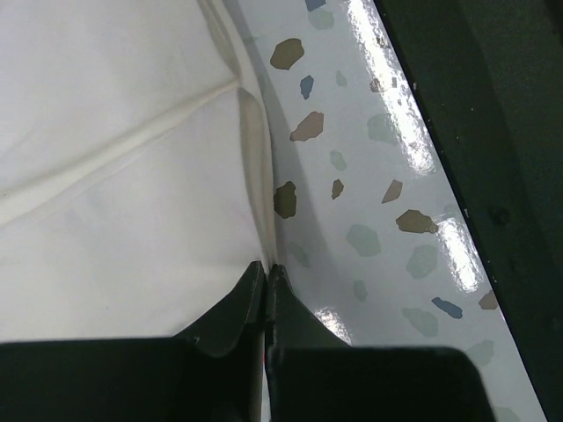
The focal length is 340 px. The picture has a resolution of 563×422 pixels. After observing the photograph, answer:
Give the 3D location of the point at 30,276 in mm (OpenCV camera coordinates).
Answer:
(-165, 40, 218)

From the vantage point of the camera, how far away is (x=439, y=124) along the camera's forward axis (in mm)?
167

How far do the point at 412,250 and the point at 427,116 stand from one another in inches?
2.65

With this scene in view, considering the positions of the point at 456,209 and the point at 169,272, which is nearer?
the point at 456,209

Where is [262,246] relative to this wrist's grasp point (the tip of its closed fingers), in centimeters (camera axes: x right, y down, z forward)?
(-0.5, -0.7, 3.4)

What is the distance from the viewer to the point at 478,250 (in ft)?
0.552

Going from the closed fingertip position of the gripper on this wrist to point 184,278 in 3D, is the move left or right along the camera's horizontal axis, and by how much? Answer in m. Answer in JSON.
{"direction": "left", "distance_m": 0.051}

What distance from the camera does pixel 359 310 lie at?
18.3cm

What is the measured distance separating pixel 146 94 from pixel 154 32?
0.109ft

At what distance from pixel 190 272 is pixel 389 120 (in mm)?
136

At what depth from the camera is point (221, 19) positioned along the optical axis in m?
0.181

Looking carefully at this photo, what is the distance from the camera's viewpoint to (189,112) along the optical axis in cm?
18.7

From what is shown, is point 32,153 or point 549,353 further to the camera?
point 32,153

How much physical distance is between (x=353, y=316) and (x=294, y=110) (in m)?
0.115

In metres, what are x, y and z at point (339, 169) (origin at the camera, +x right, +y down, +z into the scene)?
(0.028, -0.023, 0.180)

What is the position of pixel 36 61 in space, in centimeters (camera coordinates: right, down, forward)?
(-15.1, -9.2, 20.4)

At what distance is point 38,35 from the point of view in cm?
20.4

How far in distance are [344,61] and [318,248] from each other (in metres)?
0.098

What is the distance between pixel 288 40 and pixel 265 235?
104 millimetres

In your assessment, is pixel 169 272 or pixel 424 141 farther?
pixel 169 272

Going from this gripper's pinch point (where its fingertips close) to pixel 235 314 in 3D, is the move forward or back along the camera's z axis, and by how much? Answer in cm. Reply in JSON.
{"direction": "back", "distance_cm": 5.9}

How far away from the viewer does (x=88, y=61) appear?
19.6 cm

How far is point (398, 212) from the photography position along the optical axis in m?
0.175

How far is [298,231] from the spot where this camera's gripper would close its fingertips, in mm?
44

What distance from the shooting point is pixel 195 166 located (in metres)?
0.189
